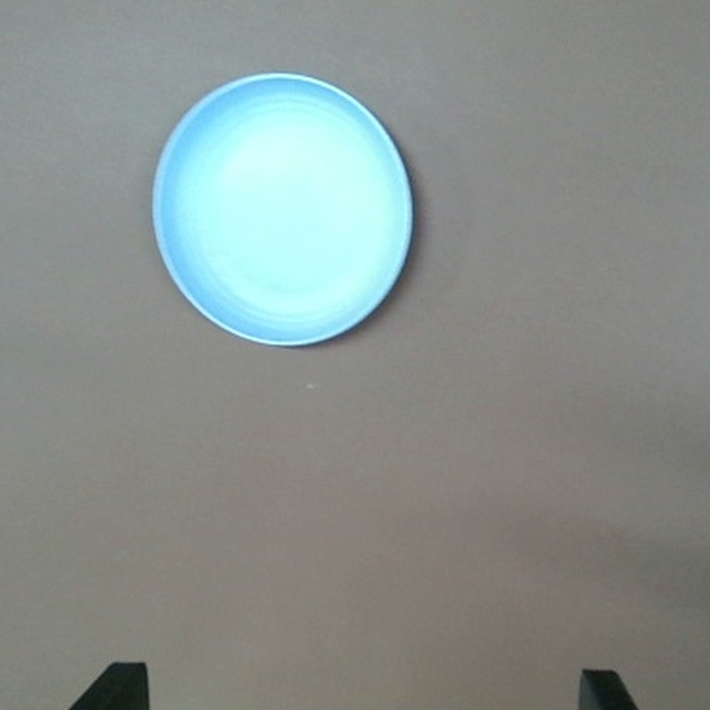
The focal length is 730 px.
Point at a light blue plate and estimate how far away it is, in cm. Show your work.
Position in the image: (281, 183)
Edges: (282, 74), (282, 343)
Span in the image = 343 - 74 = 269 px
Actual span: about 19.9 cm
Distance = focal length * actual span / span in the image = 730 * 19.9 / 269 = 54.0 cm
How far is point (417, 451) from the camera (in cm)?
61.1
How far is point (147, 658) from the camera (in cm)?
68.5
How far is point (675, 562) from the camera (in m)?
0.61
